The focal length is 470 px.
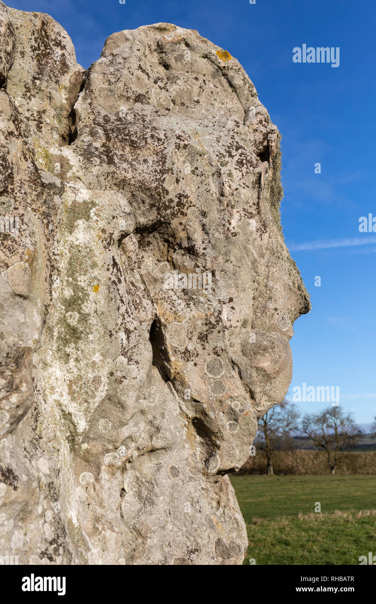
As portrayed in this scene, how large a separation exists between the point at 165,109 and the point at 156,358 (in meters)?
3.01

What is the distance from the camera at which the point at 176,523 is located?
4809 mm

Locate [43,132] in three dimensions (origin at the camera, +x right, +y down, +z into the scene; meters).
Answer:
(-1.61, -1.90, 5.26)

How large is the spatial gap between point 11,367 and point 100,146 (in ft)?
8.39

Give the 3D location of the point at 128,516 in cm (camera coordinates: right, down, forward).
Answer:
(-59, 213, 466)

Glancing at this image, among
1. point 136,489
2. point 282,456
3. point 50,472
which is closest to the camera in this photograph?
point 50,472

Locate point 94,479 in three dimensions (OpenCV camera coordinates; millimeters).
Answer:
(-893, 1685, 4473)

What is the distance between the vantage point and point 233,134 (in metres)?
5.70

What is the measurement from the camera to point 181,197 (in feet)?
17.1

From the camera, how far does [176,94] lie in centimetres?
584

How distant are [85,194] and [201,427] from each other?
2.75 meters

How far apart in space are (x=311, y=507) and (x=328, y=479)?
14.2 m

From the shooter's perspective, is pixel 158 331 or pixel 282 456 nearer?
pixel 158 331

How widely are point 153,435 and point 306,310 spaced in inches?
104

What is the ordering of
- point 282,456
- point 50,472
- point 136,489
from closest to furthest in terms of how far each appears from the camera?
point 50,472 → point 136,489 → point 282,456

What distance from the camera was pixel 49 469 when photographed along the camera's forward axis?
12.6 feet

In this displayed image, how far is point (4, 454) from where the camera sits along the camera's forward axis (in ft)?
11.3

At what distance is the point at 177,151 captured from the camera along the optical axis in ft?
17.2

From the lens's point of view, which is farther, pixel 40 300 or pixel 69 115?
pixel 69 115

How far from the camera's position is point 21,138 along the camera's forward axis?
4.14 m

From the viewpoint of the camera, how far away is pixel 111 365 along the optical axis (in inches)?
176

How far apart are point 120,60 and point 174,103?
795mm

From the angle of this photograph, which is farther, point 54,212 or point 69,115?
point 69,115
